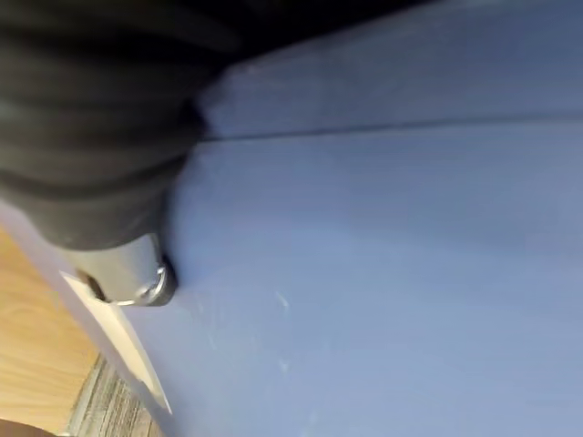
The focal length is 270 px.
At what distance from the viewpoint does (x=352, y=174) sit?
6.3 centimetres

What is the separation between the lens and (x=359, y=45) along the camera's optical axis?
5.0 centimetres

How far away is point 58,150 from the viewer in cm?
7.0

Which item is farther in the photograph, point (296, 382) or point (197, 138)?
point (296, 382)

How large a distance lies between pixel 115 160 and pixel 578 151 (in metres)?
0.098

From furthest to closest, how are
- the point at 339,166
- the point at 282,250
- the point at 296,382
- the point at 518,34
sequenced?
the point at 296,382
the point at 282,250
the point at 339,166
the point at 518,34

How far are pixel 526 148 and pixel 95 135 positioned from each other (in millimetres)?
91

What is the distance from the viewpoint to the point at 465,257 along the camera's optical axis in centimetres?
6.0

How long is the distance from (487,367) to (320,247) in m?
0.076

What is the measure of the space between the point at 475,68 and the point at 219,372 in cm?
16.0

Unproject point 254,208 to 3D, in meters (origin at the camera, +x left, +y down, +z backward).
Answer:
(0.009, -0.006, -0.083)

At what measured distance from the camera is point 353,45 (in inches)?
2.00

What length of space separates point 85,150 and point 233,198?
0.131 ft

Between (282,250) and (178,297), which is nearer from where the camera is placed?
(282,250)

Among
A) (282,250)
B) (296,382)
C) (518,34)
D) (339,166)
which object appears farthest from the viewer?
(296,382)

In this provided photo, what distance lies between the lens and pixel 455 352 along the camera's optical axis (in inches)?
3.88

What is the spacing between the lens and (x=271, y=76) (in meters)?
0.062

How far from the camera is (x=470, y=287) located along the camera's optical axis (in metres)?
0.075

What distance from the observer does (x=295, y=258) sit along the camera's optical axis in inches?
3.27

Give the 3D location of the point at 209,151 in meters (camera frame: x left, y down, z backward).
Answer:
(0.022, -0.023, -0.081)

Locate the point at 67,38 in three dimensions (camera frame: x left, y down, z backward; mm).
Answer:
(41, -36, -52)

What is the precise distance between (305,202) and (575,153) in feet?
0.164

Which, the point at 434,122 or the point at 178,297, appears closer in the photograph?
the point at 434,122
